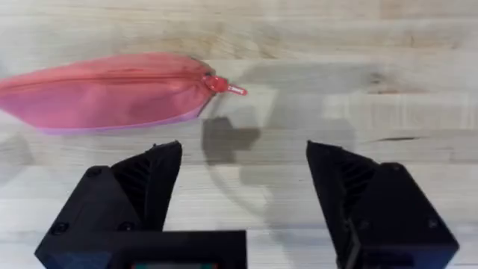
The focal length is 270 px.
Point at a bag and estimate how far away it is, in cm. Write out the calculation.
Pixel: (133, 90)
Opposite edges: (119, 56), (126, 127)
Size in pixels = sqrt((126 - 119)^2 + (127 - 56)^2) = 71 px
True size ≈ 7.6 cm
Depth = focal length * true size / size in pixels = 270 * 7.6 / 71 = 28.9 cm
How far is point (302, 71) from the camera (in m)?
0.349
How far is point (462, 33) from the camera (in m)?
0.341
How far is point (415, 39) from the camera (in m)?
0.343
